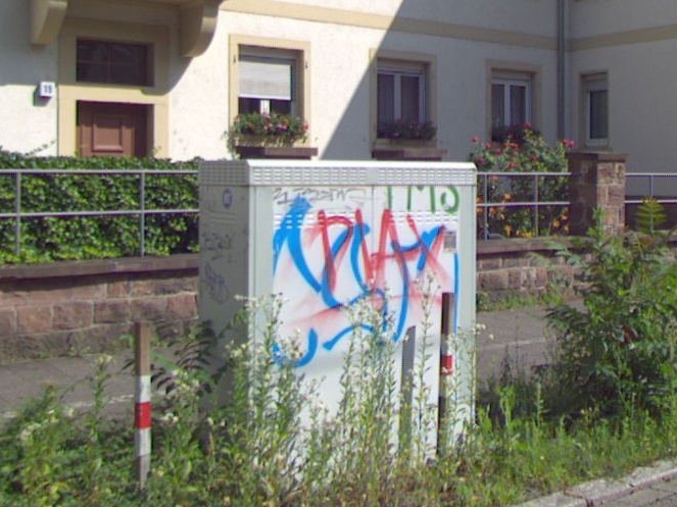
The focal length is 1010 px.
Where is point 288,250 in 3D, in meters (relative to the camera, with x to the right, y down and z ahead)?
(-0.23, -0.02, 4.71)

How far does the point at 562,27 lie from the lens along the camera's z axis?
64.6ft

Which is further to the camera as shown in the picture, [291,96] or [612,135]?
[612,135]

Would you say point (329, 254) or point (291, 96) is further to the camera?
point (291, 96)

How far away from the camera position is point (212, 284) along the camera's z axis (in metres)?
4.96

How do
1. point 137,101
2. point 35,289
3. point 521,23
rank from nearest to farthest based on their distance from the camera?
point 35,289 < point 137,101 < point 521,23

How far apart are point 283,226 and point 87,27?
34.2 feet

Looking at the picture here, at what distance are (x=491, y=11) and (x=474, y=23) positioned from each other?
1.72 ft

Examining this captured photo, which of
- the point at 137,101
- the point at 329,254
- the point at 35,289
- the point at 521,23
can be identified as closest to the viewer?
the point at 329,254

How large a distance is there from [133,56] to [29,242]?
786 cm

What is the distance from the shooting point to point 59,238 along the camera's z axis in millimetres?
8457

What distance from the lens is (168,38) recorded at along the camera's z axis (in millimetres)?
14856

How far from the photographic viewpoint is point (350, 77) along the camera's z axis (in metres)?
16.9

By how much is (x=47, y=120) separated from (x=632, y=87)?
1078cm

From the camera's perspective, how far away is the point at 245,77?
15.9m

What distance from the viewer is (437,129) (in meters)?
17.9

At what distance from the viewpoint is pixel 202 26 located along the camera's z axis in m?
14.4

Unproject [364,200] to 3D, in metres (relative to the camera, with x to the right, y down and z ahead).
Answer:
(0.12, -0.25, 4.94)

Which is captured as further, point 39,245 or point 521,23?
point 521,23

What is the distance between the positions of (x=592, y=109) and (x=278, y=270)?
16352mm

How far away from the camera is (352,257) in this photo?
4.93 metres

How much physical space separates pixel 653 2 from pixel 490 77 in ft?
10.8

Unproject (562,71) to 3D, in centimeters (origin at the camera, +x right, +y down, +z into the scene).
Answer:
(444, -347, 1977)
